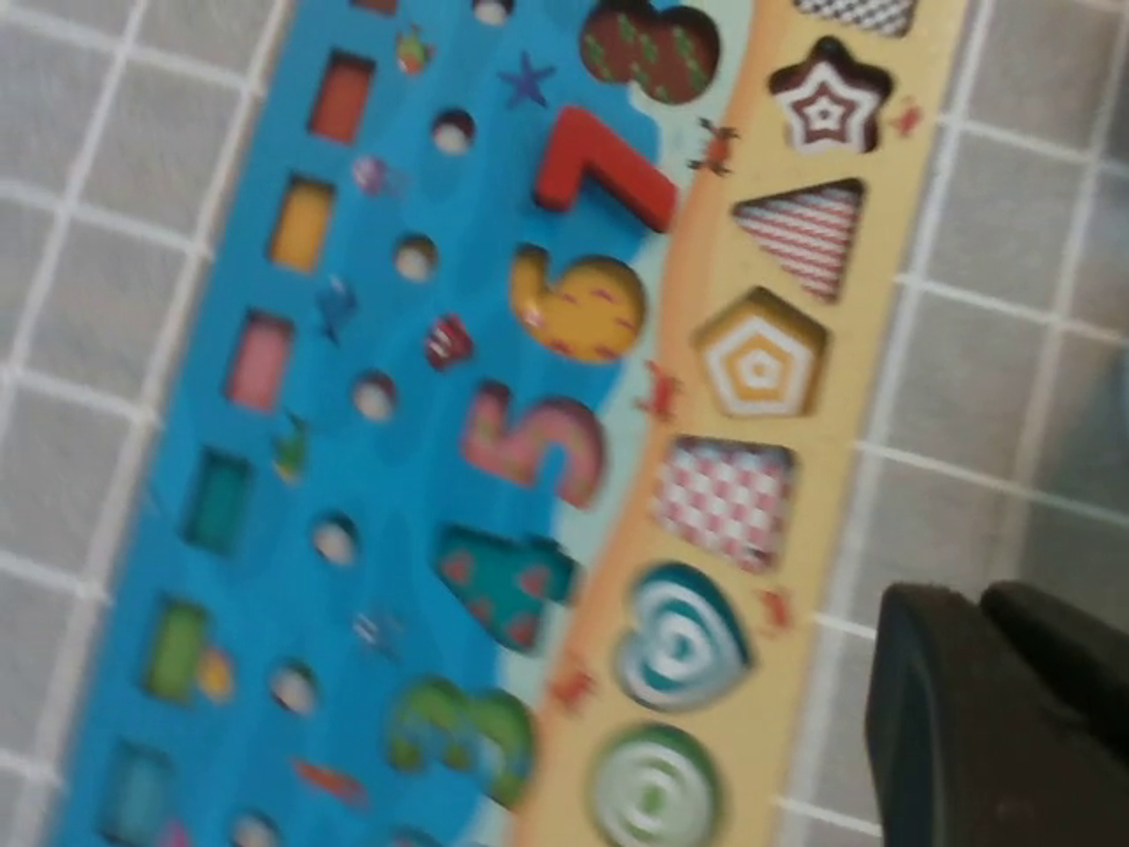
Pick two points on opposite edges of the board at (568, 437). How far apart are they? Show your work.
Physical span ≈ 18.4 cm
Endpoints: (188, 349), (841, 500)
Apparent span = √((841 - 188)² + (500 - 349)²) = 670 px
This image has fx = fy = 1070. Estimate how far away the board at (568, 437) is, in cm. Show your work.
Depth = focal length · physical span / apparent span = 1070 · 18.4 / 670 = 29.4 cm
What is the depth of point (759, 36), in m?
0.31
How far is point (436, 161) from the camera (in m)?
0.31
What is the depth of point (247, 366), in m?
0.30
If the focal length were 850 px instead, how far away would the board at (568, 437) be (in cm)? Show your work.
Depth = focal length · physical span / apparent span = 850 · 18.4 / 670 = 23.3 cm
